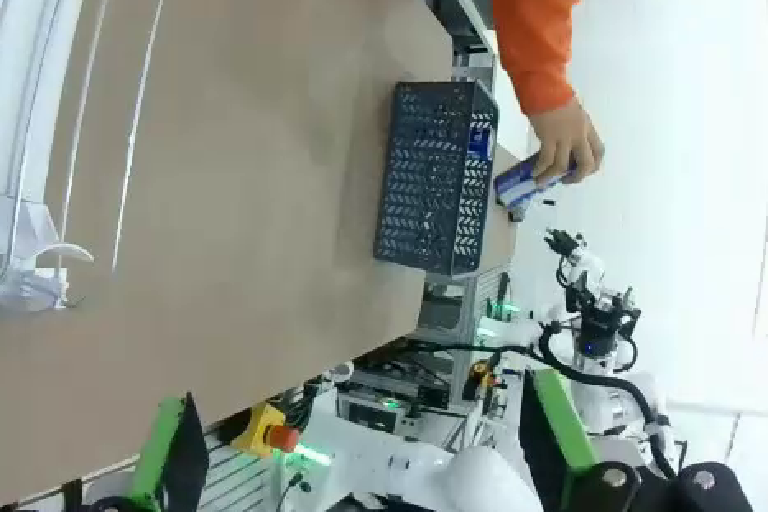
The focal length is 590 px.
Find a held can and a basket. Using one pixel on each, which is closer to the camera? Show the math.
Held can: pixel (525, 183), depth ≈ 73.6 cm
Basket: pixel (434, 178), depth ≈ 85.0 cm
Comparison: 73.6 < 85.0
Closer: held can
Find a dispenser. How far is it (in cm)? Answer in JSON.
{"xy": [13, 55], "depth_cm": 30.3}
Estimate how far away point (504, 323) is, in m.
3.194
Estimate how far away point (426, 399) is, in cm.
280.2
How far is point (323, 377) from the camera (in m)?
1.102
